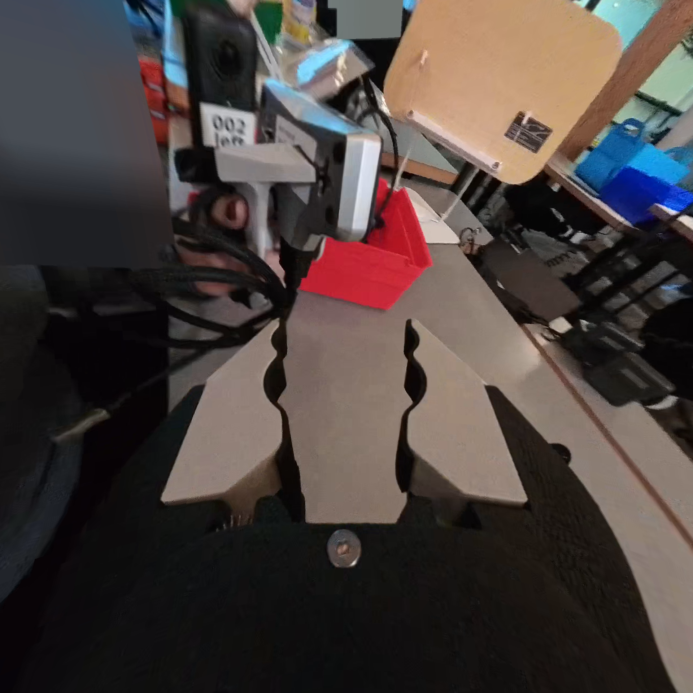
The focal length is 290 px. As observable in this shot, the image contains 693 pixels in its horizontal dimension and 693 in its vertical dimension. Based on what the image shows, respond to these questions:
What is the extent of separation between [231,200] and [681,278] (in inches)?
184.26

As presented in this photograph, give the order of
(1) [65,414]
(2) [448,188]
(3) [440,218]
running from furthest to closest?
(2) [448,188], (3) [440,218], (1) [65,414]

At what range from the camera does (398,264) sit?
36.4 centimetres

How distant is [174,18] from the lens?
28.80 inches

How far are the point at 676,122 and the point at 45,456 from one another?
14.941 feet

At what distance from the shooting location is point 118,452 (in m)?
0.310

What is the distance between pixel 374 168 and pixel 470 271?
58.1cm

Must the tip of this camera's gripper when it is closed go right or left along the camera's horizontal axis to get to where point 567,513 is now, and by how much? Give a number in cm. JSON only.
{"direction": "right", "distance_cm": 4.5}

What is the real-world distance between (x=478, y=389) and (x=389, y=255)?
0.949 ft

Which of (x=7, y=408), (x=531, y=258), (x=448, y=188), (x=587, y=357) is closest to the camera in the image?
(x=7, y=408)

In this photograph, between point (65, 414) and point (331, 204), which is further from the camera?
point (65, 414)

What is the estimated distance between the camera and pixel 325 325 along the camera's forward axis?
386 millimetres

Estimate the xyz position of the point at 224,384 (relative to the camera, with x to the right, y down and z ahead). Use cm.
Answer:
(-3.9, 1.2, 9.3)

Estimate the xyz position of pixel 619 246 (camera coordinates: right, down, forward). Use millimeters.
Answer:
(1556, -569, 1659)

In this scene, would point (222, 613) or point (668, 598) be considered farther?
point (668, 598)

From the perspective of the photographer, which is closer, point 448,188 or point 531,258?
point 531,258

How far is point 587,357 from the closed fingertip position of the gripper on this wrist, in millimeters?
600

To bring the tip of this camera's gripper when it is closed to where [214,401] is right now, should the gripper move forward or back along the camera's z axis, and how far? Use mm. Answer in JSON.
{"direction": "back", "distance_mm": 67}

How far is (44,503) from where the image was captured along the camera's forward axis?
10.30 inches

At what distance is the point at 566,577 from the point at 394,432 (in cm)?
28.2

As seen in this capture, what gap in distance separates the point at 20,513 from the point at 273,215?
12.59 inches

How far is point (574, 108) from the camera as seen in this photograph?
1.644ft

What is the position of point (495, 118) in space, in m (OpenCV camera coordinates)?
(0.273, -0.419, 0.534)

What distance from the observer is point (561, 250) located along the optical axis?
3089mm

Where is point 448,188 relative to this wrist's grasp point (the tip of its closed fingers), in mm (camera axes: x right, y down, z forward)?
(321, -484, 765)

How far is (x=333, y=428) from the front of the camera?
303mm

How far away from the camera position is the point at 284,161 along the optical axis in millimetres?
124
